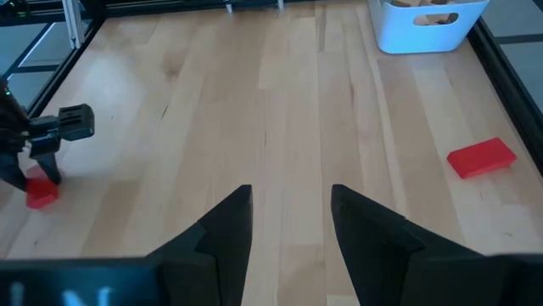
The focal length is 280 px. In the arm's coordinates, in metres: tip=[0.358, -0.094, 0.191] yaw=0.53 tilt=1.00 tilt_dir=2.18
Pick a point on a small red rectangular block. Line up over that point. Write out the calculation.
Small red rectangular block: pixel (485, 156)
Going straight down, the gripper lands at: (305, 291)
Error right in the picture ~ 0.214 m
Error up in the picture ~ 0.131 m
Picture right, in the arm's axes = (cos(yaw), sin(yaw)) = (cos(0.53), sin(0.53)) = (0.863, 0.506)
Picture up, in the arm's axes = (-sin(yaw), cos(yaw)) = (-0.506, 0.863)
Move = error right * picture right + error up * picture up = 0.214 * (0.863, 0.506) + 0.131 * (-0.506, 0.863) = (0.118, 0.221) m
Target = tip + move = (0.358, -0.094) + (0.118, 0.221) = (0.476, 0.127) m
Length of the move = sqrt(0.118**2 + 0.221**2) = 0.251 m
Already lined up (within 0.02 m)? 0.251 >= 0.02, so no
